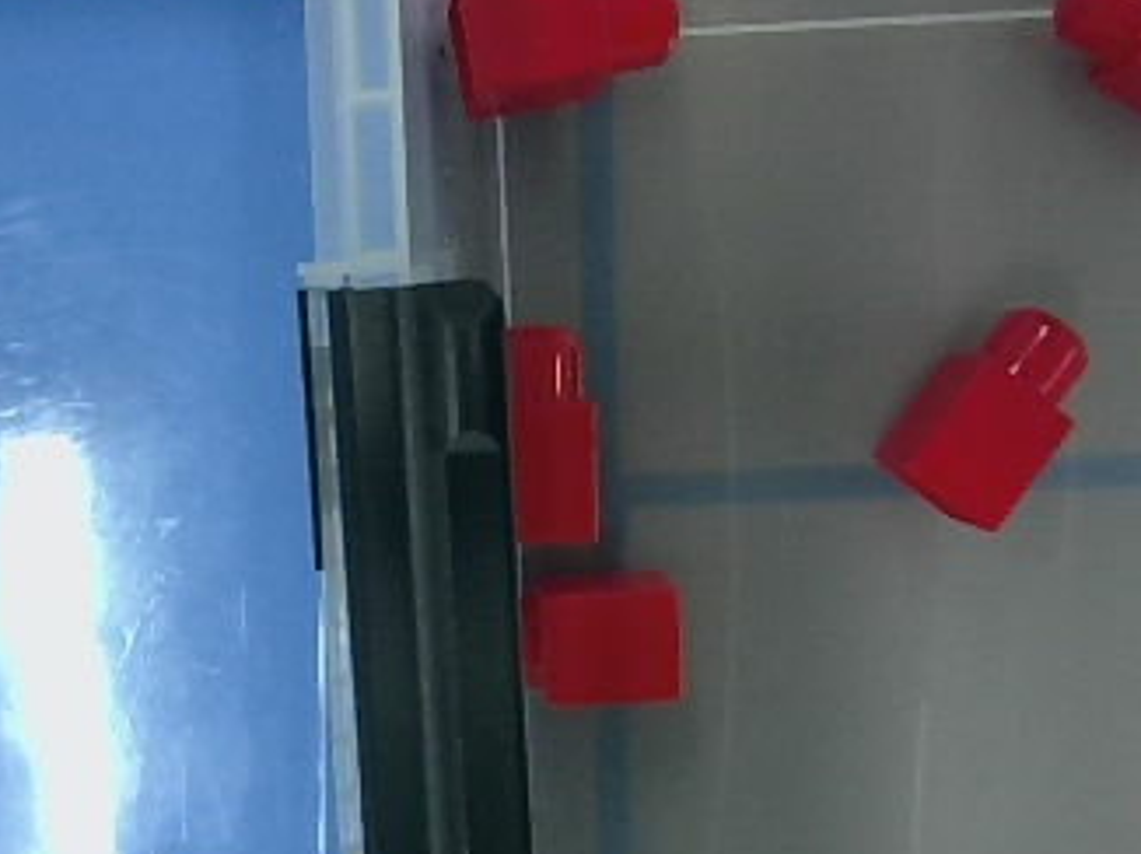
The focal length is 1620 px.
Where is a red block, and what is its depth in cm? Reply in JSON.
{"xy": [978, 435], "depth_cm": 42.9}
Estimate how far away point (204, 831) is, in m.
0.477
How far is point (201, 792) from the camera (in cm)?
47.5
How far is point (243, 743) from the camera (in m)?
0.473
